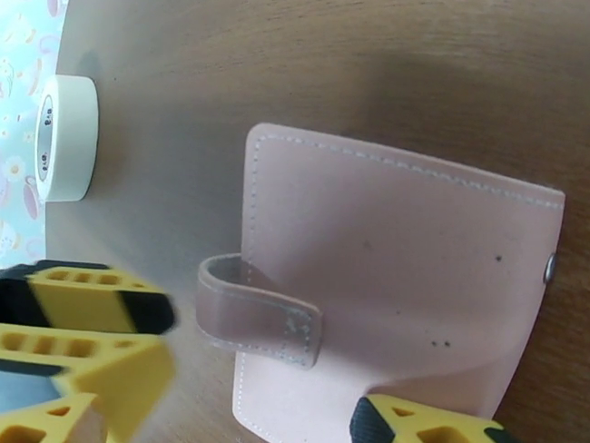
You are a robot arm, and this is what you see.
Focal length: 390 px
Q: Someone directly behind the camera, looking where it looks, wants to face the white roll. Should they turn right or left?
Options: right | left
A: left
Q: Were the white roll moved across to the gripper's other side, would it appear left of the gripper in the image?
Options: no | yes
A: no
